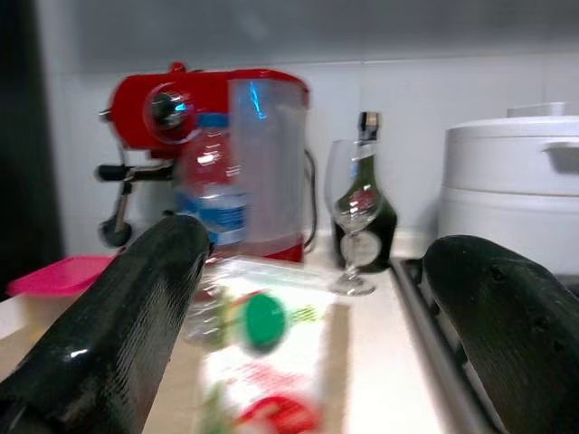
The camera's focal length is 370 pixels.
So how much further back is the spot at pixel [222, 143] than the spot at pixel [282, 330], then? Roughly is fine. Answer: 128 mm
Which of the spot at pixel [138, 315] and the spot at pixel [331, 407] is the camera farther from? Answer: The spot at pixel [331, 407]
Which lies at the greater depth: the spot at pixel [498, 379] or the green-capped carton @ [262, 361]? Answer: The green-capped carton @ [262, 361]
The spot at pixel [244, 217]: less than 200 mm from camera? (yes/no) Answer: No
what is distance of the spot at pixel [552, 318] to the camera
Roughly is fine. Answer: 61 mm
